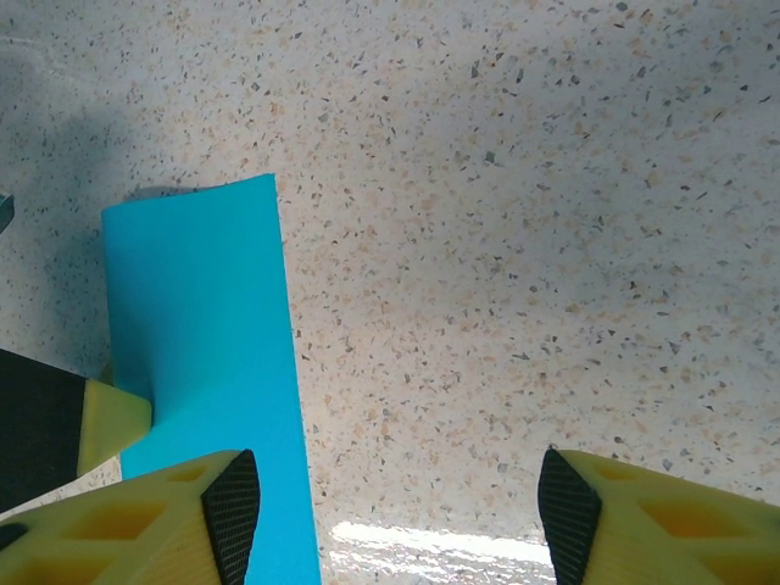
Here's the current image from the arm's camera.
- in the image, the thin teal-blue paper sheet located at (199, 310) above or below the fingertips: above
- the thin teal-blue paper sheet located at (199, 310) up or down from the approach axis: down
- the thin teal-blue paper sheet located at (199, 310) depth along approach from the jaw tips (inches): 4.9
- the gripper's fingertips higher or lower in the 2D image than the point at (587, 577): higher
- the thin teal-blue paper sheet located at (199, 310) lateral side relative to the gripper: left
